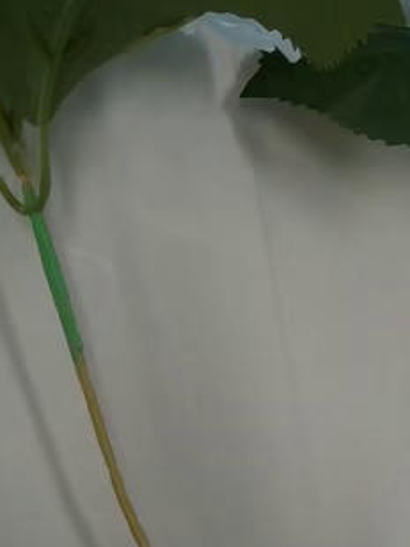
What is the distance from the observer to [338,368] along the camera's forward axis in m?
0.231

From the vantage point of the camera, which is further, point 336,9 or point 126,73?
point 126,73

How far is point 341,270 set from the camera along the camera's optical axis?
238 mm

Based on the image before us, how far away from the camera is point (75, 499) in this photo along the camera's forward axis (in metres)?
0.181

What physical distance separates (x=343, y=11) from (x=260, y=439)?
0.438ft

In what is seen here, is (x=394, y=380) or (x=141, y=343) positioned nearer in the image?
(x=141, y=343)

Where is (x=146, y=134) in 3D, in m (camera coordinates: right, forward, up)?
(-0.017, 0.208, 0.041)

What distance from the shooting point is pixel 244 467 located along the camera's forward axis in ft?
0.680

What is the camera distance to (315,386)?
0.225m

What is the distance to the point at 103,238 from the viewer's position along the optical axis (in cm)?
19.6

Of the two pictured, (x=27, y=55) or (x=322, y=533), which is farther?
(x=322, y=533)

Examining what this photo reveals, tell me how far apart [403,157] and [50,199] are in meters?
0.139

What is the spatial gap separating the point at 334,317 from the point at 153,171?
3.09 inches

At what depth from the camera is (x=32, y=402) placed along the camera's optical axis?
0.180m

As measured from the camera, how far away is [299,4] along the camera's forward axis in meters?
0.130

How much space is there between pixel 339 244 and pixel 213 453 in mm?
85

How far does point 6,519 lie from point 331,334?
0.381 feet

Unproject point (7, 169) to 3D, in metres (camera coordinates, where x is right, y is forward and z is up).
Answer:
(-0.052, 0.185, 0.027)

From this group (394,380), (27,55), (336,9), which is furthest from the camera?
(394,380)

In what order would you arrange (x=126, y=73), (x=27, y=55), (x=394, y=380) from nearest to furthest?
1. (x=27, y=55)
2. (x=126, y=73)
3. (x=394, y=380)

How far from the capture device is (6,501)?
172mm

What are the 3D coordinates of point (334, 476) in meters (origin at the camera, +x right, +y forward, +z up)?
(0.042, 0.224, -0.066)
